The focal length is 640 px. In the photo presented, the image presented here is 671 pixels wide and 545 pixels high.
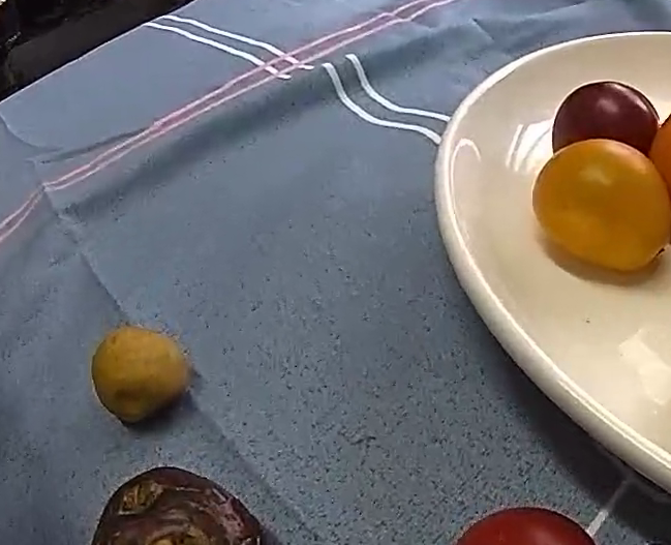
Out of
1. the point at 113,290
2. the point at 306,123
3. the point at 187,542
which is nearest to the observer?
the point at 187,542

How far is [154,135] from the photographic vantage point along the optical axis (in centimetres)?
30.9

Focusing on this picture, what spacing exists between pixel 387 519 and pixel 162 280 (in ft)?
0.398

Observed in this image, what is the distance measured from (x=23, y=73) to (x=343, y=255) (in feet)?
6.127

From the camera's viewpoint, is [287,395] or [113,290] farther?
[113,290]

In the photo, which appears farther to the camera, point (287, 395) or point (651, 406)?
point (287, 395)

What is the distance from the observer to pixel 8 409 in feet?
0.629

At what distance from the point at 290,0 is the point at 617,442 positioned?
1.292 feet

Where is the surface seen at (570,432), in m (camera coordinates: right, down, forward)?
(0.058, 0.039, 0.147)

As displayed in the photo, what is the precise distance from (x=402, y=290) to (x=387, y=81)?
5.71 inches

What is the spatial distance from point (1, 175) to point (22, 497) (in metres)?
0.218

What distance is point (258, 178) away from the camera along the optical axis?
255mm

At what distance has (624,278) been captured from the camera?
0.173 metres

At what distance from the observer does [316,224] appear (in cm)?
22.6

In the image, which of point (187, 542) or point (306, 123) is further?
point (306, 123)

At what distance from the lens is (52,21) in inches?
135.88

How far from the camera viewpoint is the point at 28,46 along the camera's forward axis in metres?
1.830

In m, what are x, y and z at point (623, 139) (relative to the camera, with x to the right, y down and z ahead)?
(0.087, -0.045, 0.182)

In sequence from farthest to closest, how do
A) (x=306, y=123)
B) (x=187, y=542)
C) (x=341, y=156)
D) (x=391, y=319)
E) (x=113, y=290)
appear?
(x=306, y=123) → (x=341, y=156) → (x=113, y=290) → (x=391, y=319) → (x=187, y=542)

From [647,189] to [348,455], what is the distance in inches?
4.21

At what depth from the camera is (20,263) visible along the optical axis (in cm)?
24.7

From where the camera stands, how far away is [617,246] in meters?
0.161

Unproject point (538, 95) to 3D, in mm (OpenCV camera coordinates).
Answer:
(73, -69, 227)
